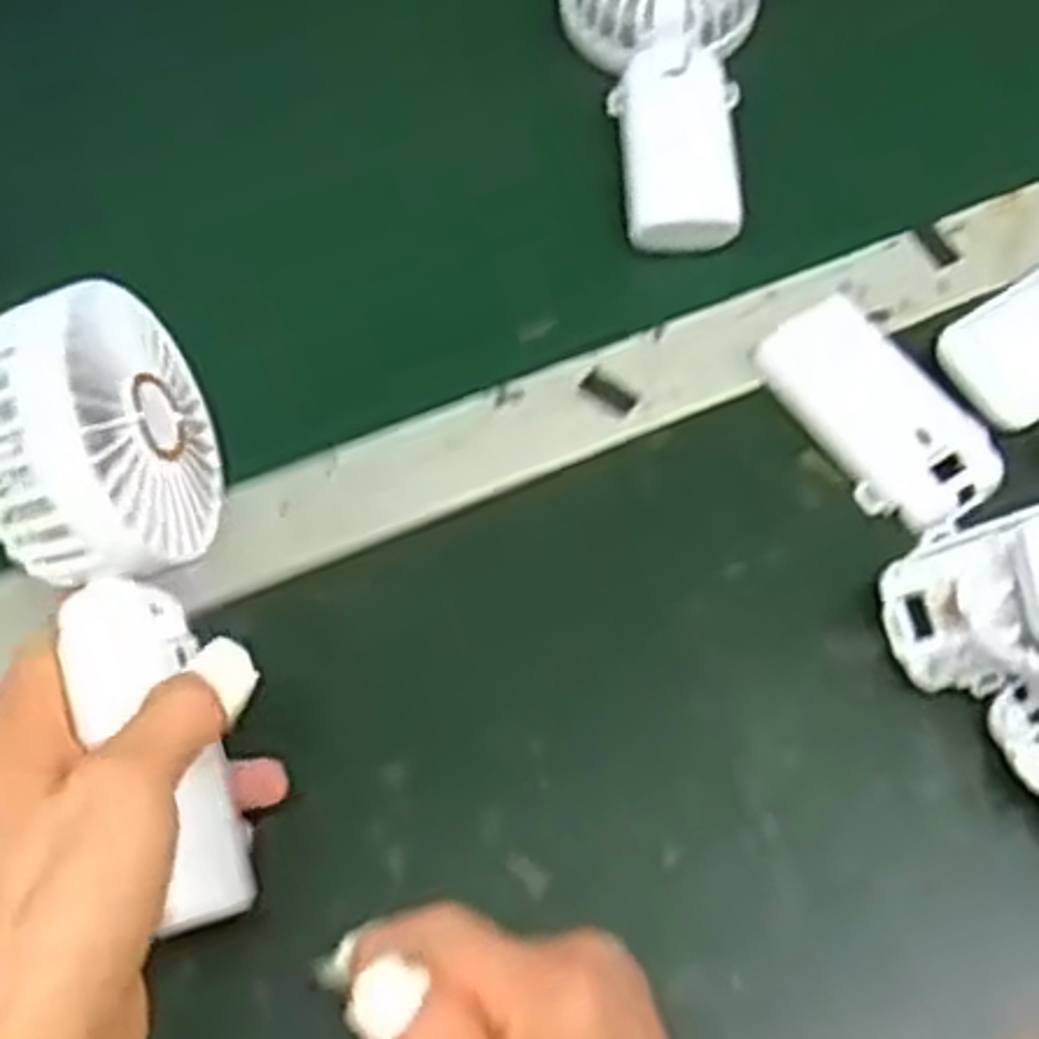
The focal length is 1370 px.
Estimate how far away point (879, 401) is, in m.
0.485
